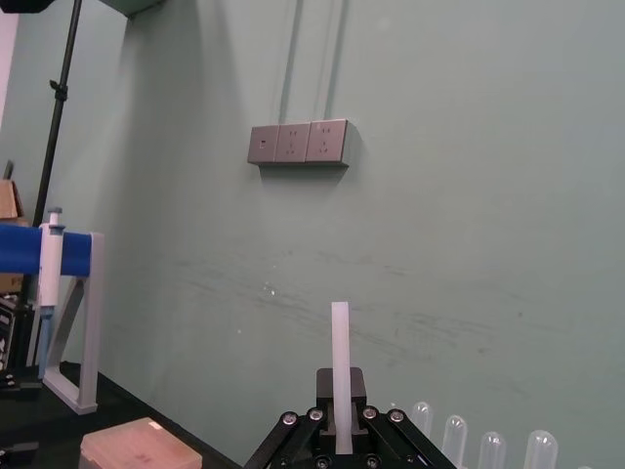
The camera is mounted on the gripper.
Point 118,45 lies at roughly 57.1 inches from the camera.
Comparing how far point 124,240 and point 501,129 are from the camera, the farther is point 124,240.
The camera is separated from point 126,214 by 50.4 inches.
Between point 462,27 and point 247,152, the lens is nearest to point 462,27.
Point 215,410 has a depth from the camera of 37.1 inches.
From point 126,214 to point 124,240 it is 3.5 inches.
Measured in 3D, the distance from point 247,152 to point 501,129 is 23.3 inches.
